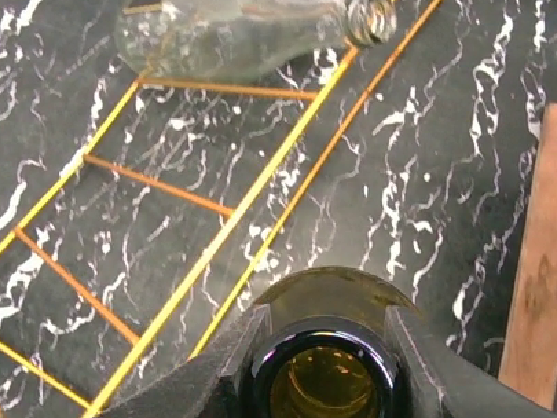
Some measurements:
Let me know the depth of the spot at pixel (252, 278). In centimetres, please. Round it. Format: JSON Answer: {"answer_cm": 53}
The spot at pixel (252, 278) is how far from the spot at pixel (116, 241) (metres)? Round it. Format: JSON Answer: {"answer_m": 0.13}
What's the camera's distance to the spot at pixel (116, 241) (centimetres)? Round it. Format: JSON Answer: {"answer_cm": 54}
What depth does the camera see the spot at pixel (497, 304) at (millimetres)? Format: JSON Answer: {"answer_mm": 517}
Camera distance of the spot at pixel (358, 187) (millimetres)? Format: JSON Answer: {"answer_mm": 550}
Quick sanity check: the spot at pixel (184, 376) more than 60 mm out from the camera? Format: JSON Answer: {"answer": true}
